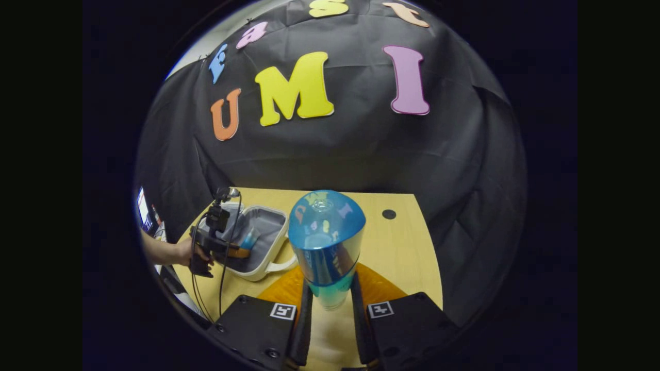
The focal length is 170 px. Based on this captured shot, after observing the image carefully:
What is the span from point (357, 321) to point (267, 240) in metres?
0.539

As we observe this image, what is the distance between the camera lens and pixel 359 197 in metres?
0.754

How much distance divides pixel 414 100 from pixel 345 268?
698mm

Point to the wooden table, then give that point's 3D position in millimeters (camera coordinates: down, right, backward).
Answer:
(402,247), at (169, 236, -491)

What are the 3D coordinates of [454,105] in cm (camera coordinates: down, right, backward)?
(-45.0, 51.6, -44.5)

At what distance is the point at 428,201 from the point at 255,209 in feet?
2.655

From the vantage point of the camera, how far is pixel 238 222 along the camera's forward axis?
1.859 feet

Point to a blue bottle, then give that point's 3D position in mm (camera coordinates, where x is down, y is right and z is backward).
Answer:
(326,241), at (18, -1, -65)

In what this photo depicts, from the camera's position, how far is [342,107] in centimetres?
56.9

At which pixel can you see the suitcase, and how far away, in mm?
(262,241), 544 mm

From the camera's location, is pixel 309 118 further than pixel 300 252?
Yes

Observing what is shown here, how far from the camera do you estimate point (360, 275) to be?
114 millimetres

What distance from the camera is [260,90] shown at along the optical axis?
1.854 feet

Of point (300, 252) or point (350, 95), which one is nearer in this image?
point (300, 252)

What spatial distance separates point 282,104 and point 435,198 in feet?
2.905

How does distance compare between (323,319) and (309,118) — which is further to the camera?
(309,118)

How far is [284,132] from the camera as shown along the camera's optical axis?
0.680 m

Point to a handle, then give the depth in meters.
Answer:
(280,265), 0.423 meters

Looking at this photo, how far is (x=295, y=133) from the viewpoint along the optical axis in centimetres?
67.2

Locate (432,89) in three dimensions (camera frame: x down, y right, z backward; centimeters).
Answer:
(-49.7, 40.4, -43.3)

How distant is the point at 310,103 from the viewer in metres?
0.580
